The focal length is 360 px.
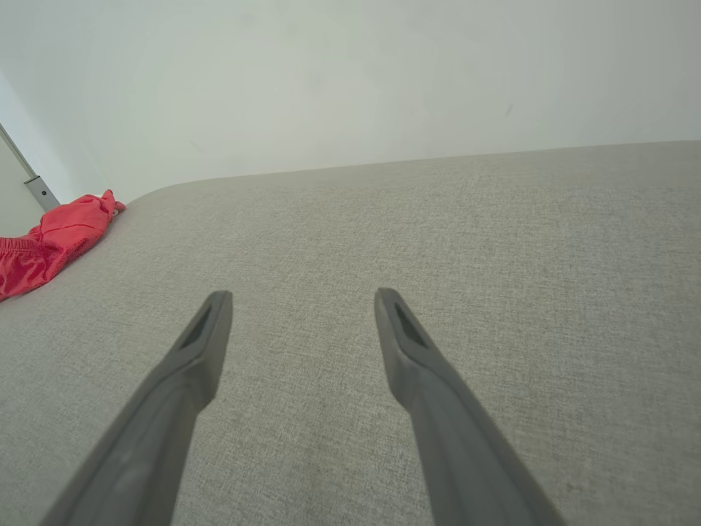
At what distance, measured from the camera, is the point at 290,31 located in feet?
1.794

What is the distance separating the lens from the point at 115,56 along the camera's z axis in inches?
26.85

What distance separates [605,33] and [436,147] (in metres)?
0.220

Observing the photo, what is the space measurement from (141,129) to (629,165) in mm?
845

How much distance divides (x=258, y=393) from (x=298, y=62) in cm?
53.9

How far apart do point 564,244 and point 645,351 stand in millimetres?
79

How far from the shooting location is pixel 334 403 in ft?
0.547

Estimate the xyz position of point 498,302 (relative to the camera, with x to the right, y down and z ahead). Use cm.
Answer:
(7.6, 2.1, 19.2)

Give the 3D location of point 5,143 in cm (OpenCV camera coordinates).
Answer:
(-89.2, -31.5, 85.0)

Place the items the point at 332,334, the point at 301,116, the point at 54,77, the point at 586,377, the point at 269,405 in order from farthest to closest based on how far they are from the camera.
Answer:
the point at 54,77
the point at 301,116
the point at 332,334
the point at 269,405
the point at 586,377

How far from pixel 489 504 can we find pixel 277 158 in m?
0.680

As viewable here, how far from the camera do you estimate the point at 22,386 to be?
239 mm

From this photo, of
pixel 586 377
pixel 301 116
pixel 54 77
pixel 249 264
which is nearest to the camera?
pixel 586 377

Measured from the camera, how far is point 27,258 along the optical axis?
1.183 feet

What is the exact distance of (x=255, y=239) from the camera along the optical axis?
12.07 inches

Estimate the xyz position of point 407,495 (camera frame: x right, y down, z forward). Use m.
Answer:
(0.022, 0.088, 0.131)

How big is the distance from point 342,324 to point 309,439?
66 mm

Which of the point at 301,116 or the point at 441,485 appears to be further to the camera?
the point at 301,116

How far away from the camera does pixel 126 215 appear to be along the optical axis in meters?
0.490

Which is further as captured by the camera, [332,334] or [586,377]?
[332,334]

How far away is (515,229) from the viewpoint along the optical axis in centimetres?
24.0

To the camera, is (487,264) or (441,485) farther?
(487,264)

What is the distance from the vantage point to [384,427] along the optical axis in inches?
6.05
